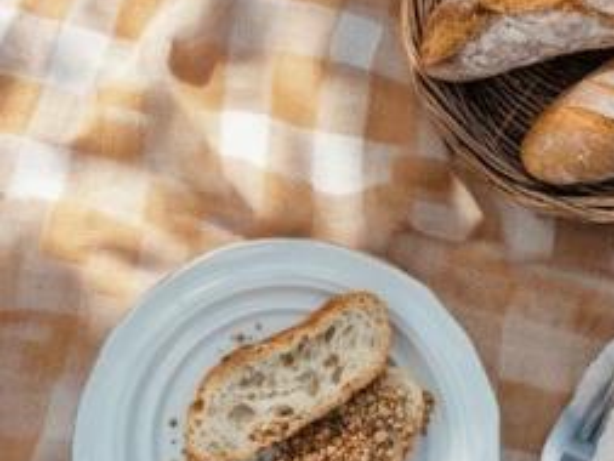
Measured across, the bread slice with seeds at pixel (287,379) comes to 0.06 m.
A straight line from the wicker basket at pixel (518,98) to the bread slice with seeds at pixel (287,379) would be 0.23 m long.
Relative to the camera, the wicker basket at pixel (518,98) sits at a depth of 1.61 m.
